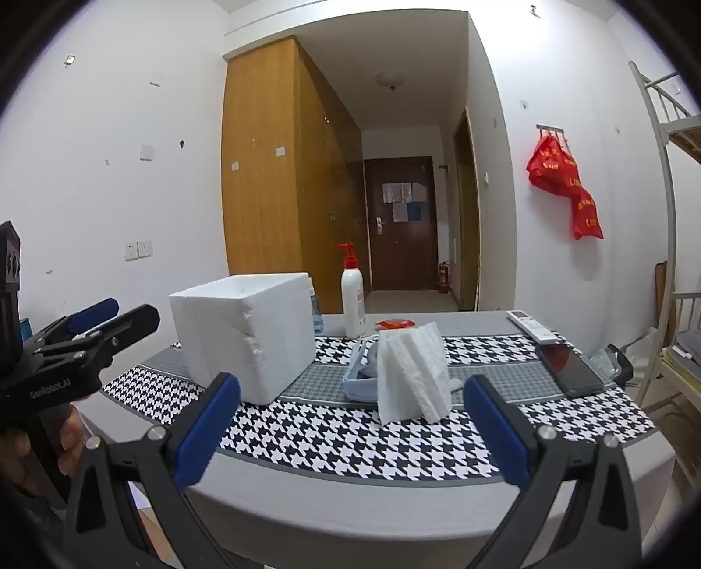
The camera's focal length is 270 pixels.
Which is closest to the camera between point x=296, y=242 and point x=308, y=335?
point x=308, y=335

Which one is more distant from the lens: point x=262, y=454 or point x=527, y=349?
point x=527, y=349

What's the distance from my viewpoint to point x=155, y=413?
0.305 meters

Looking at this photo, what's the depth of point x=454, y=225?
3.119 meters

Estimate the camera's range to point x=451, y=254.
3.501 meters

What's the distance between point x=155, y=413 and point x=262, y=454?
0.209 meters

